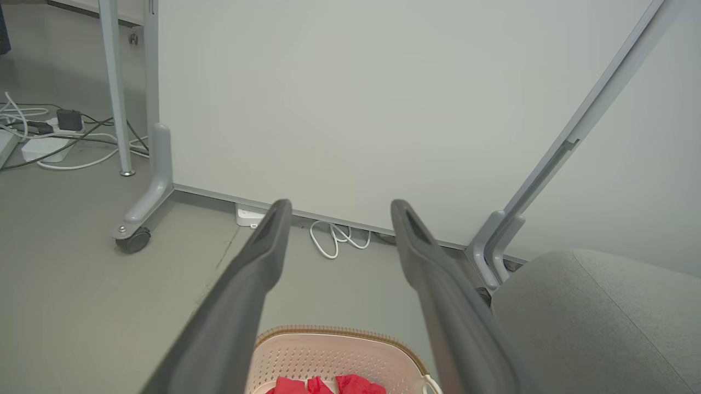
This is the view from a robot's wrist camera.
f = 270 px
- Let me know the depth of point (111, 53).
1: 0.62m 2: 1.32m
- 1
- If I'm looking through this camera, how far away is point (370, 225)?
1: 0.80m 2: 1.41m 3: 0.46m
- 1
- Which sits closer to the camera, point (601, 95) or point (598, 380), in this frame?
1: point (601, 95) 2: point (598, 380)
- 2
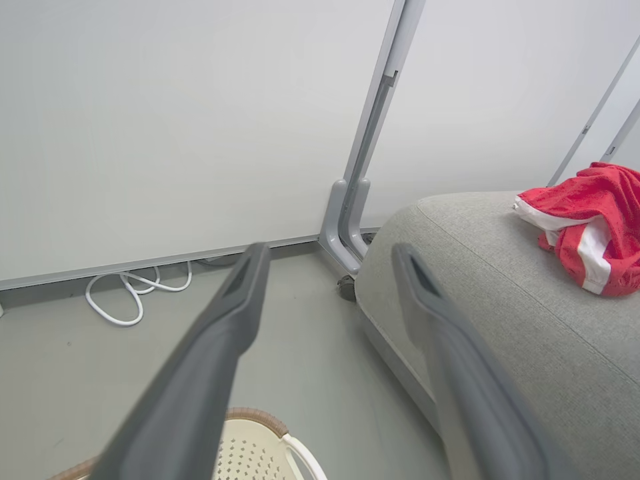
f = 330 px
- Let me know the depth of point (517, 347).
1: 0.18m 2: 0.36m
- 2
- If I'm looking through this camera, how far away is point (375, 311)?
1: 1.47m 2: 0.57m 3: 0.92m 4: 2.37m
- 2
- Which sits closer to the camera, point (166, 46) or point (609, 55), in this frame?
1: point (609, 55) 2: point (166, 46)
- 2
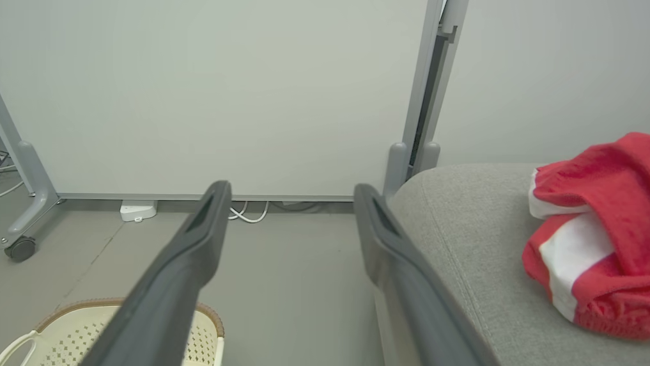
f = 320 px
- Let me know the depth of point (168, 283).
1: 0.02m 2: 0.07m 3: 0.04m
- 2
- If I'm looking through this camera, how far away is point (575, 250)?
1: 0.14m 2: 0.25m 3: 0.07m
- 2
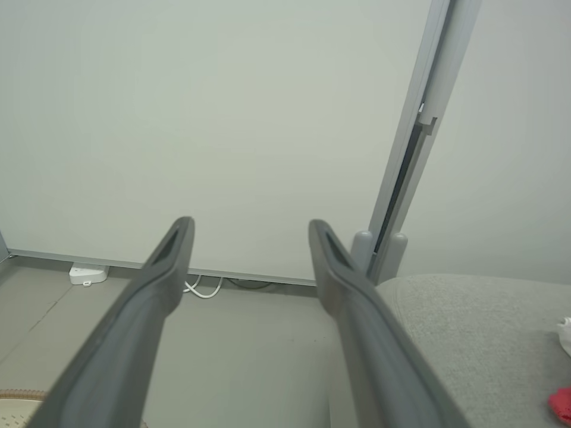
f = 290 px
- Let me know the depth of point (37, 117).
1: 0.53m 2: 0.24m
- 1
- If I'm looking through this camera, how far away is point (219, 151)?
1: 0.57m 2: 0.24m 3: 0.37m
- 1
